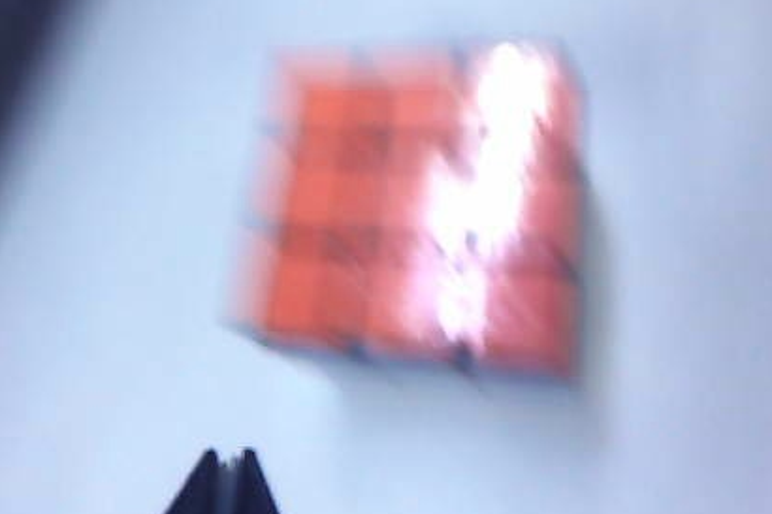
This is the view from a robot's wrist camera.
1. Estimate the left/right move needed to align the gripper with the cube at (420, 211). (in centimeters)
Right: 2.8 cm
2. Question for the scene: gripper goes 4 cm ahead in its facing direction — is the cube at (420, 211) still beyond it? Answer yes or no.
Yes
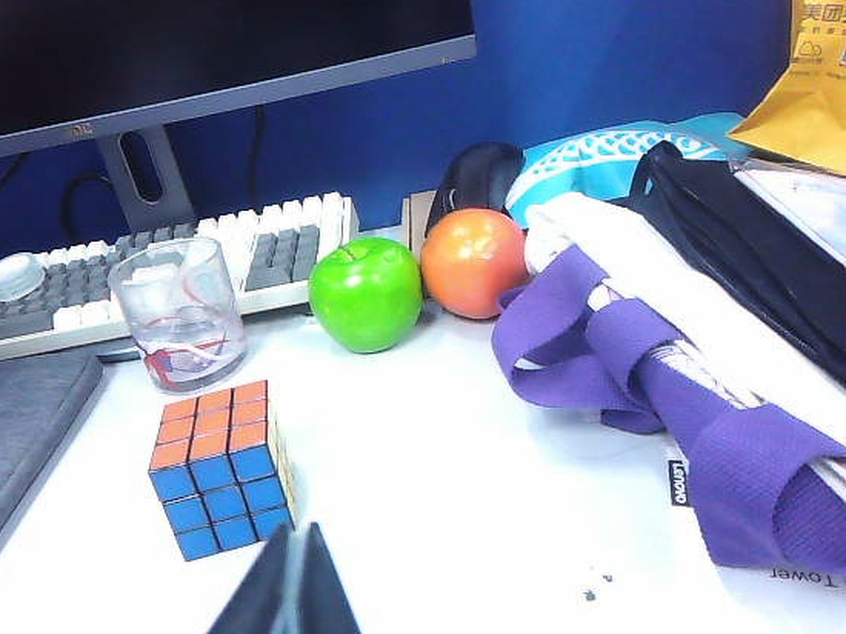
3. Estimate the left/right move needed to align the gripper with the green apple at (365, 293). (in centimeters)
Right: 0.4 cm
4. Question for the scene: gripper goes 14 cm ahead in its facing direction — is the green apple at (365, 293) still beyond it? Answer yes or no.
Yes
